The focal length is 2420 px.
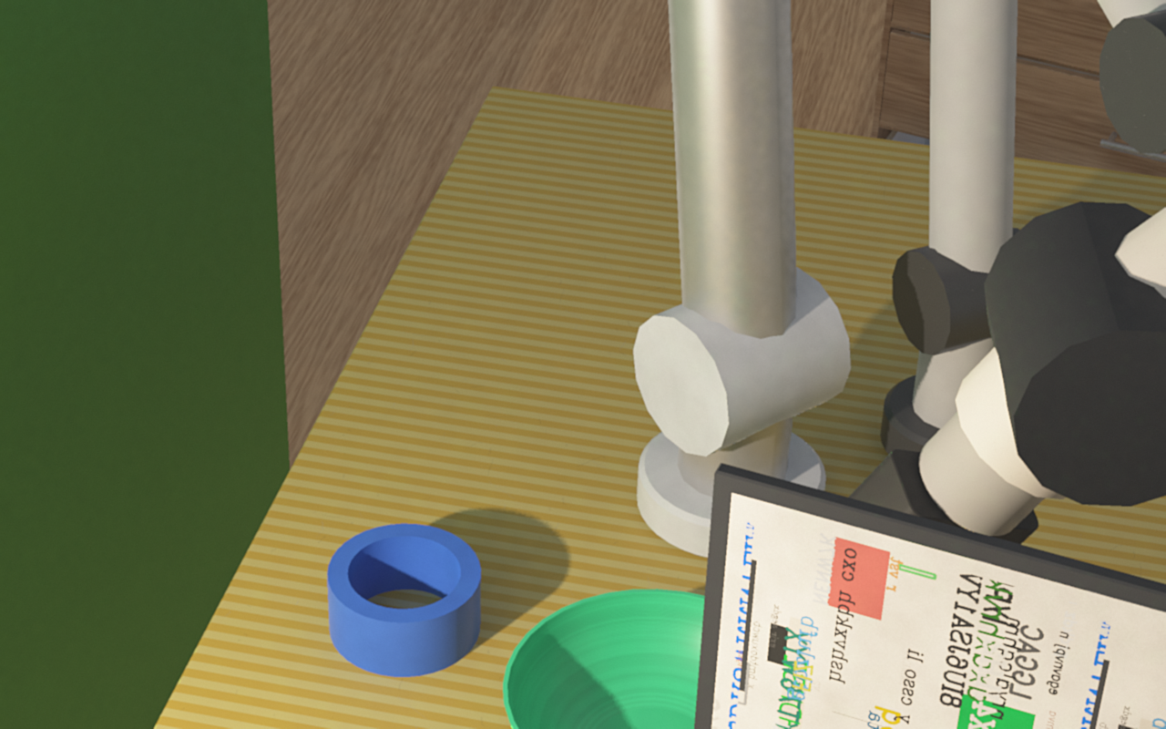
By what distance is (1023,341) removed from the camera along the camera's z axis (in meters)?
1.167

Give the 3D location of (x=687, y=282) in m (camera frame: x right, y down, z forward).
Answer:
(0.071, -0.056, 1.656)

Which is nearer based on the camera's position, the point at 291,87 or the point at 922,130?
the point at 922,130

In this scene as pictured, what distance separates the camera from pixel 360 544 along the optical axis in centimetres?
165.1

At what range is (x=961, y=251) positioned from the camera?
1723 mm

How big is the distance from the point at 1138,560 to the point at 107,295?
0.857 metres

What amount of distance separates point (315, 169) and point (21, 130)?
1.758 m

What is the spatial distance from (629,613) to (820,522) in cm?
56.4

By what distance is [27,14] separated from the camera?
5.752 feet

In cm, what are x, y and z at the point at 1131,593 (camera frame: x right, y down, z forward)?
(23.0, 9.6, 101.5)

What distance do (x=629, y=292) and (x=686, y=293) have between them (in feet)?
1.124

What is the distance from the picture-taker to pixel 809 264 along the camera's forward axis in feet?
6.716

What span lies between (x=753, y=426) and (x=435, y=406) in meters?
0.305

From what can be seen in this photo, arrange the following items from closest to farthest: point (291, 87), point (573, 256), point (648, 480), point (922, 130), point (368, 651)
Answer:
1. point (368, 651)
2. point (648, 480)
3. point (573, 256)
4. point (922, 130)
5. point (291, 87)

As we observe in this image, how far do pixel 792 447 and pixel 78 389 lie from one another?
59.6cm

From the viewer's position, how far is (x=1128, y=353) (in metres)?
1.134

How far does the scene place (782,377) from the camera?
5.443 ft

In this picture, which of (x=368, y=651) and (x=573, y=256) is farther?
(x=573, y=256)

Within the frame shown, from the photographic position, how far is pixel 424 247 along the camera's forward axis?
80.70 inches

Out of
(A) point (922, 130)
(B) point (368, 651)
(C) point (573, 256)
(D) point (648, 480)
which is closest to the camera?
(B) point (368, 651)

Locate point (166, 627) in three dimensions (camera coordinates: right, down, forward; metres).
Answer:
(-0.393, 0.248, 2.284)

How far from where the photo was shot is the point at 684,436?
1.690 metres
